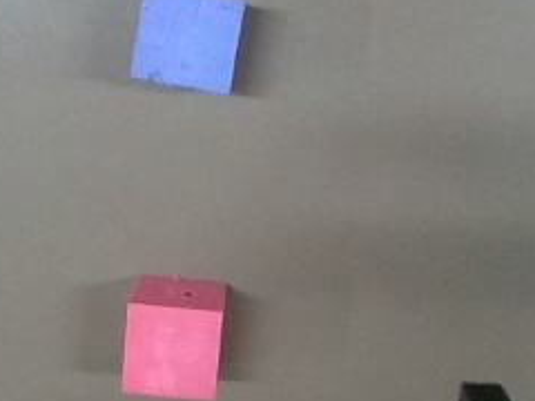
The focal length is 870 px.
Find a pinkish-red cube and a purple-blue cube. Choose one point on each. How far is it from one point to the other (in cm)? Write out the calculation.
Pinkish-red cube: pixel (174, 313), depth ≈ 53.8 cm
Purple-blue cube: pixel (190, 30), depth ≈ 52.3 cm
Gap in the image plane ≈ 17.5 cm
Depth gap = 53.8 − 52.3 = 1.5 cm
Distance = √(gap in the image plane² + depth gap²) = √(17.5² + 1.5²) = 17.6 cm
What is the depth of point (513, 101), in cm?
58.9
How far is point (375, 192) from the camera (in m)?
0.59
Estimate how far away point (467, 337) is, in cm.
60.3
